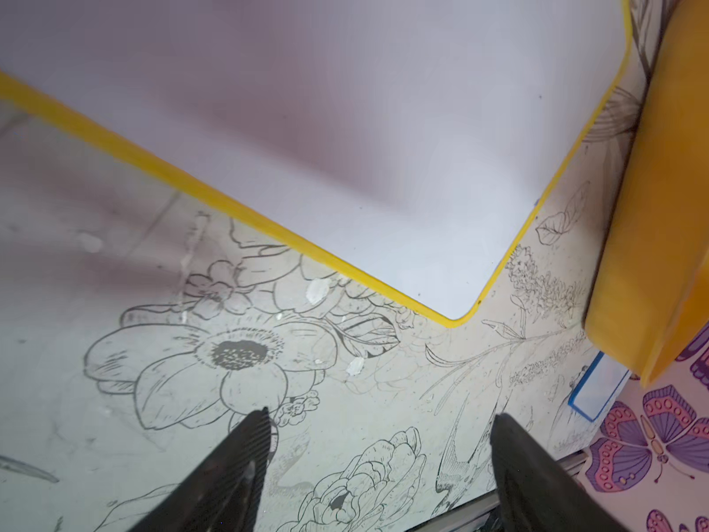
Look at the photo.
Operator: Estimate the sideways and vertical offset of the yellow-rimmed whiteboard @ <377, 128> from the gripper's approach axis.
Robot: left: 0.002 metres and up: 0.078 metres
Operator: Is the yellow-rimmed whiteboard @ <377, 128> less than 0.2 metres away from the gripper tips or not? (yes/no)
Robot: yes
